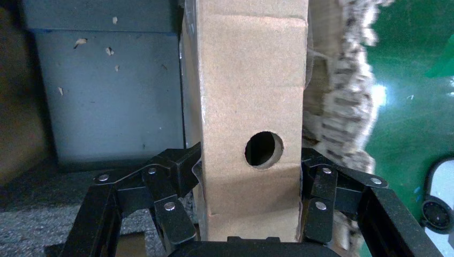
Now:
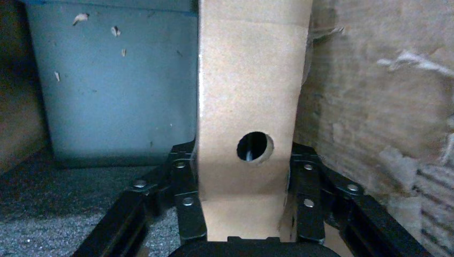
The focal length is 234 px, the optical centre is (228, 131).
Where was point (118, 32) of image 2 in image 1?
[111, 52]
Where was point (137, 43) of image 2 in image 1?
[128, 59]
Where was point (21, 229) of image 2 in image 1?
[36, 217]
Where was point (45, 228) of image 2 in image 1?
[56, 216]
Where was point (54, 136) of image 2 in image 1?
[58, 144]
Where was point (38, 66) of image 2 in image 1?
[45, 83]
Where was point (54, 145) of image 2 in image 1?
[58, 151]
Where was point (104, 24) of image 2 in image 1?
[100, 46]
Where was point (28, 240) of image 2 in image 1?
[42, 227]
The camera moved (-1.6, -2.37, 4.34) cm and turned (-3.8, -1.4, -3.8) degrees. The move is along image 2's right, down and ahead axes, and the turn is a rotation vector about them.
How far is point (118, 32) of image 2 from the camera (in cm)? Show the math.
Match in image 1: (111, 52)
Lens distortion: small
Corrected for the turn = (111, 52) rotated by (3.8, 1.4, 3.8) degrees = (121, 28)
Parallax in y = 28 - 32 = -4 px, too small to triangulate
Estimated depth ≈ 23.8 cm
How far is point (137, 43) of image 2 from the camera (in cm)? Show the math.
Match in image 1: (128, 59)
Lens distortion: small
Corrected for the turn = (128, 59) rotated by (3.8, 1.4, 3.8) degrees = (138, 36)
Parallax in y = 36 - 43 = -7 px, too small to triangulate
Estimated depth ≈ 24.6 cm
